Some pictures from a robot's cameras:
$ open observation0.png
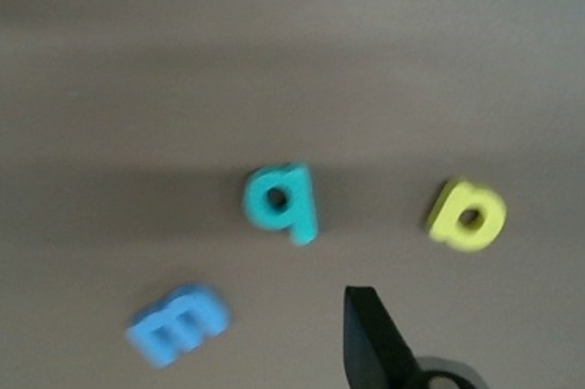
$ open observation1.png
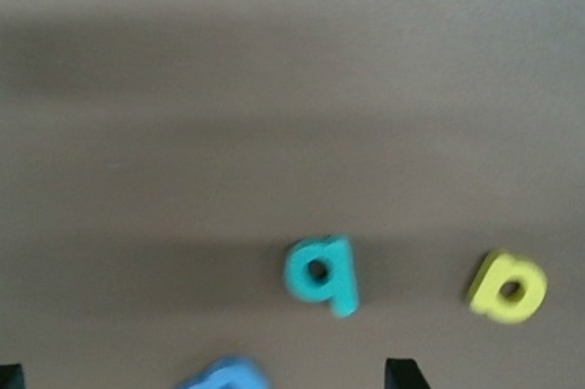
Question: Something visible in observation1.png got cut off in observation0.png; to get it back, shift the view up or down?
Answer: Up.

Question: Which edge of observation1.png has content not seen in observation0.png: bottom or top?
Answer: Top.

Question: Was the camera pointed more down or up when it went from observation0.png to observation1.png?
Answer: Up.

